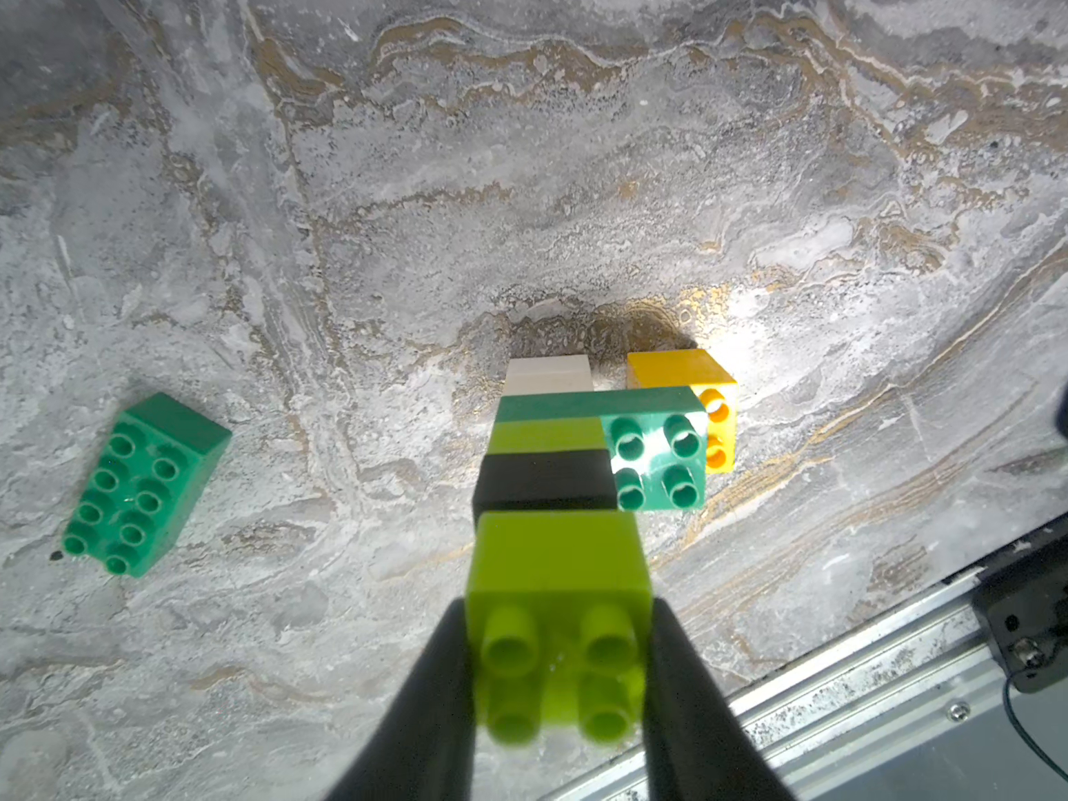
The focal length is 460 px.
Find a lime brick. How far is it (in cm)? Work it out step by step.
Position in the image: (560, 578)
Edges: (467, 628), (649, 626)
Span in pixels = sqrt((649 - 467)^2 + (628 - 626)^2) = 182 px
Actual span ≈ 2.9 cm
Depth = focal length * actual span / span in pixels = 460 * 2.9 / 182 = 7.3 cm
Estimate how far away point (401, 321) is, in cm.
18.2
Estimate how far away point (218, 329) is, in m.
0.179
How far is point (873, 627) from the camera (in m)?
0.243
